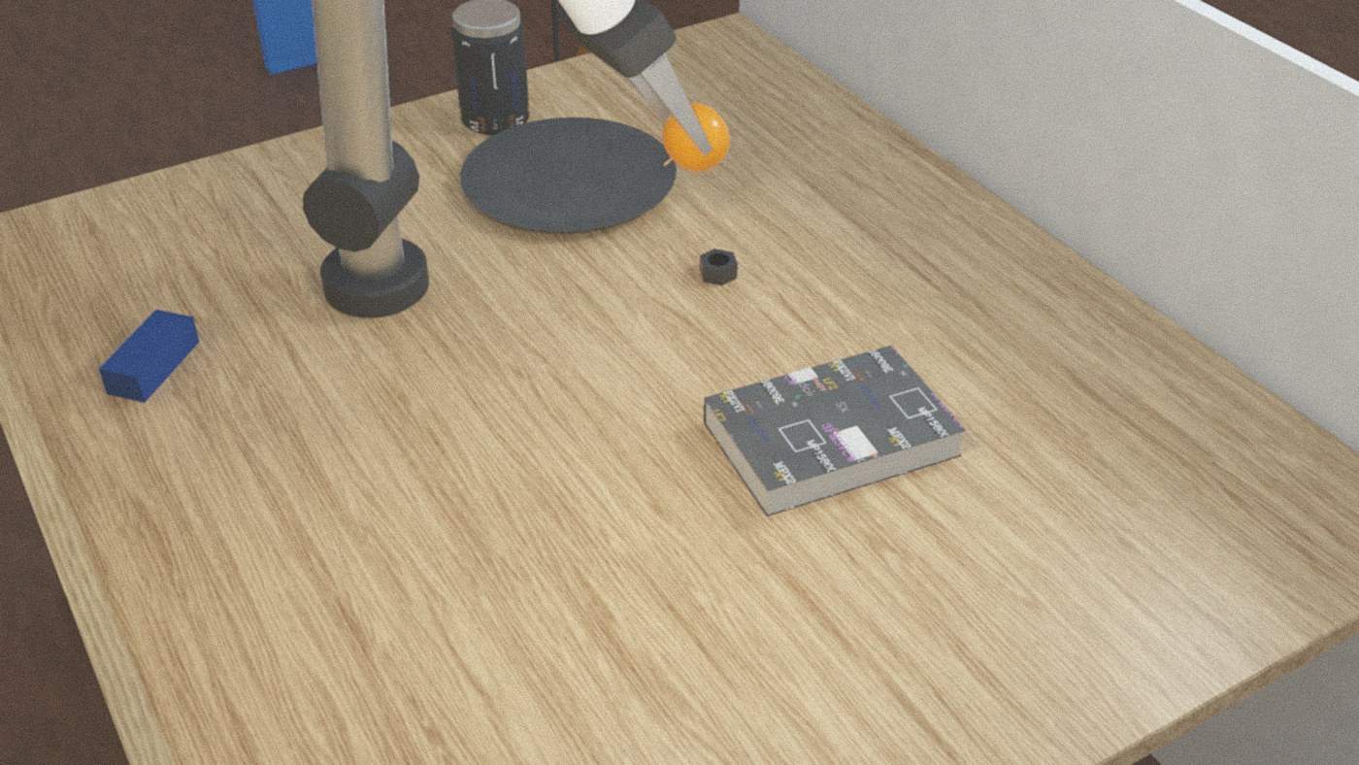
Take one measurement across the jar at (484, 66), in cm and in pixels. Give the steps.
True span ≈ 8.6 cm
Edge pixels: (456, 69), (525, 64)
Span in the image = √((525 - 456)² + (69 - 64)²) = 69 px
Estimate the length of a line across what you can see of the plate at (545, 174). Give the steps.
True span ≈ 25.8 cm
Edge pixels: (460, 174), (675, 174)
Span in the image = 675 - 460 = 215 px
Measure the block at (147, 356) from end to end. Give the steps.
True span ≈ 11.1 cm
Edge pixels: (112, 395), (186, 315)
Span in the image = √((186 - 112)² + (395 - 315)²) = 109 px
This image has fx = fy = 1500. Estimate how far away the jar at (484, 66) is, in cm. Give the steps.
Depth = focal length · true span / span in the image = 1500 · 8.6 / 69 = 187.0 cm
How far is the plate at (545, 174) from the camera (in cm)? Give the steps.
Depth = focal length · true span / span in the image = 1500 · 25.8 / 215 = 180.0 cm
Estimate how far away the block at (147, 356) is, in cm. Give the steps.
Depth = focal length · true span / span in the image = 1500 · 11.1 / 109 = 152.8 cm
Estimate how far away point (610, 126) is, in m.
1.883
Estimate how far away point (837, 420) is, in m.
1.422
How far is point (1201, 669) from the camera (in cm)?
123.5
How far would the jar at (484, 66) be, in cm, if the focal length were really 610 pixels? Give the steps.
Depth = focal length · true span / span in the image = 610 · 8.6 / 69 = 76.0 cm
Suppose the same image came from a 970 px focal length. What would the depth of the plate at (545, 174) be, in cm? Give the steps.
Depth = focal length · true span / span in the image = 970 · 25.8 / 215 = 116.4 cm
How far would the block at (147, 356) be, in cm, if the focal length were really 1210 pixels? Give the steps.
Depth = focal length · true span / span in the image = 1210 · 11.1 / 109 = 123.2 cm
